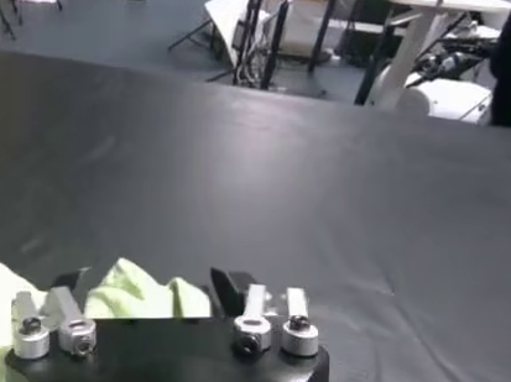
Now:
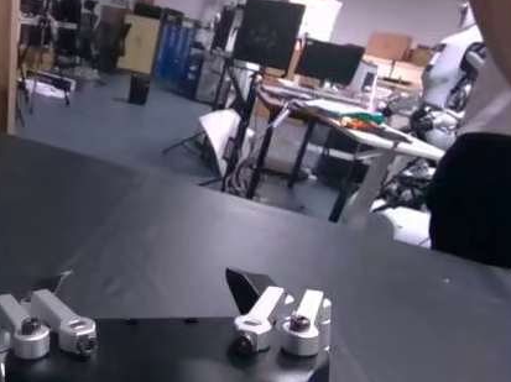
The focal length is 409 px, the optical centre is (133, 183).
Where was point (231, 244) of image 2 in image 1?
[222, 152]
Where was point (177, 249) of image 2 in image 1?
[141, 169]
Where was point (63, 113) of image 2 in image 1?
[56, 19]
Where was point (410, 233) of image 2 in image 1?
[448, 107]
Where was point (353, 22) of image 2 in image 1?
out of view
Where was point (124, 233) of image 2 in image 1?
[65, 154]
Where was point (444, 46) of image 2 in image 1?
out of view
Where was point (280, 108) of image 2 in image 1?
out of view
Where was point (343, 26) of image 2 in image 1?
out of view
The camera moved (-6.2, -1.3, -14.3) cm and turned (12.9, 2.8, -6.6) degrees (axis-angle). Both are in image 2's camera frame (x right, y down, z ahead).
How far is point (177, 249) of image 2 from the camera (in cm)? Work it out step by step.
In image 1: (141, 169)
Lens distortion: small
Without the rotation = (141, 169) rotated by (-12.9, -2.8, 6.6) degrees = (117, 262)
Parallax in x = 117 − 177 = -60 px
Pixels from centre = 117 − 133 = -16 px
Depth = (focal length × move right − pixels from centre × move ahead) / parallax = (409 × (-6.2) − (-16) × (-14.3)) / (-60) = (-2535.8 − 228.8) / (-60) = -2764.6 / (-60) = 46.1 cm
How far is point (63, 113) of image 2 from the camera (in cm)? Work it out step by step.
In image 1: (56, 19)
Lens distortion: small
Without the rotation = (56, 19) rotated by (-12.9, -2.8, 6.6) degrees = (54, 109)
Parallax in x = 54 − 63 = -9 px, too small to triangulate
Depth ≈ 420.5 cm
